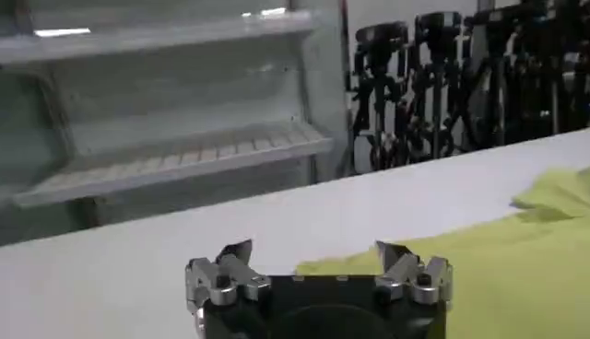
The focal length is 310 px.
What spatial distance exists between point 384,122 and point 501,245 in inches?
32.54

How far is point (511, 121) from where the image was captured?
1233 millimetres

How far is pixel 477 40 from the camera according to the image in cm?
131.1

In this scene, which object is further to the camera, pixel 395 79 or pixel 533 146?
pixel 395 79

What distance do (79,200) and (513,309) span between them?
1347 mm

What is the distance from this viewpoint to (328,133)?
3.316ft

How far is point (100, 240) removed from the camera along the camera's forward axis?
0.413m

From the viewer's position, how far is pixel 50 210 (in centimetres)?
110.5

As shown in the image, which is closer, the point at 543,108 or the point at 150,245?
the point at 150,245

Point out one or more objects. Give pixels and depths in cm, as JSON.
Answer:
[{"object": "shirt", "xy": [516, 268], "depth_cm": 27.7}]

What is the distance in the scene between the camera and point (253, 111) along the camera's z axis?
1246 millimetres

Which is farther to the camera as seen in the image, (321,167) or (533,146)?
(321,167)

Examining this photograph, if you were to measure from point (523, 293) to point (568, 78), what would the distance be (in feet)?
4.609

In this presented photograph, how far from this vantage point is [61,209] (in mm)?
1118

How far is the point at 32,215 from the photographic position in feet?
3.576

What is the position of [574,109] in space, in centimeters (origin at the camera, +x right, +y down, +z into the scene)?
(111.8, -25.7, 121.2)

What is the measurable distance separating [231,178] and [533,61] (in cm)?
134.9

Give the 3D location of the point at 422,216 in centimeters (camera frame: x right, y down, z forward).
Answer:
(15.9, 5.3, 38.0)
